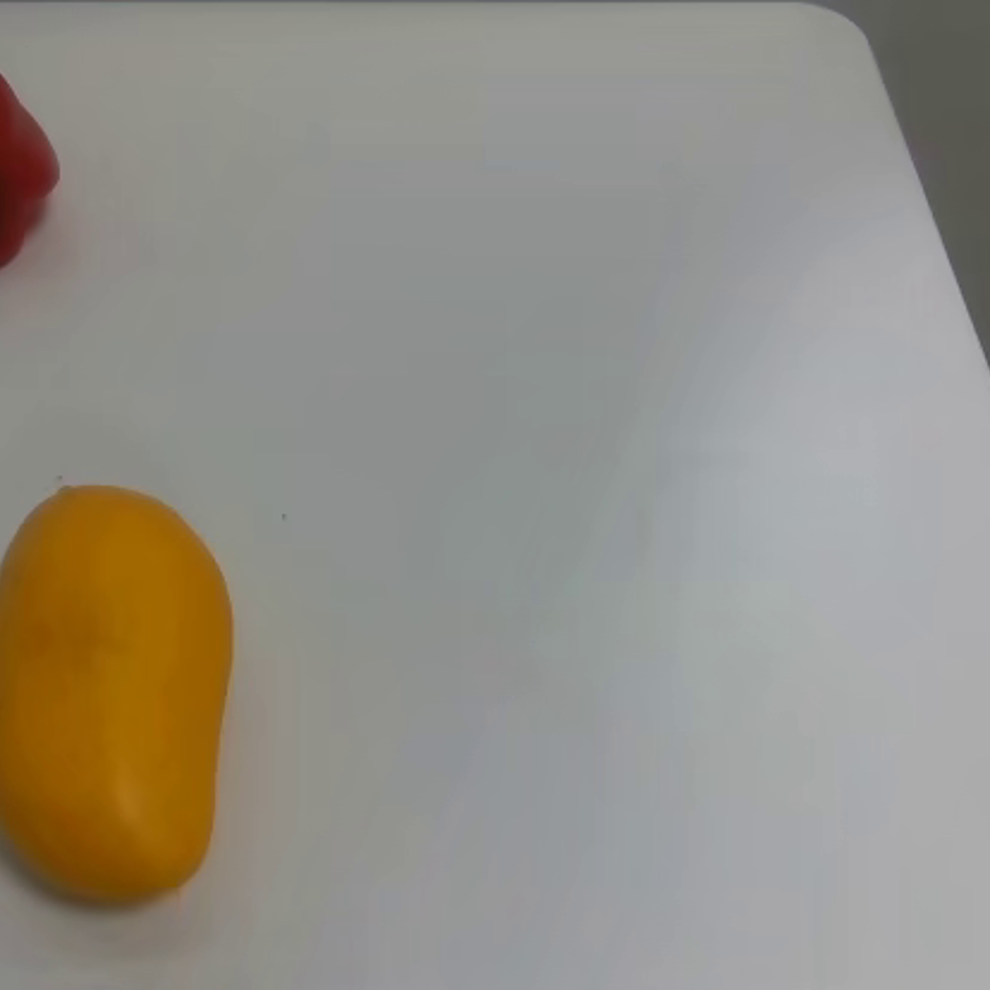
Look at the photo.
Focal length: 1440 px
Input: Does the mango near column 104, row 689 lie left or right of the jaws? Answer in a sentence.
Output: To reach the mango near column 104, row 689, the hand has to go left.
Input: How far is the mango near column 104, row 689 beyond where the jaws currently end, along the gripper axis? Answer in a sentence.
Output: Only counting the approach direction, the mango near column 104, row 689 is forward of the fingertip plane by 23 cm.
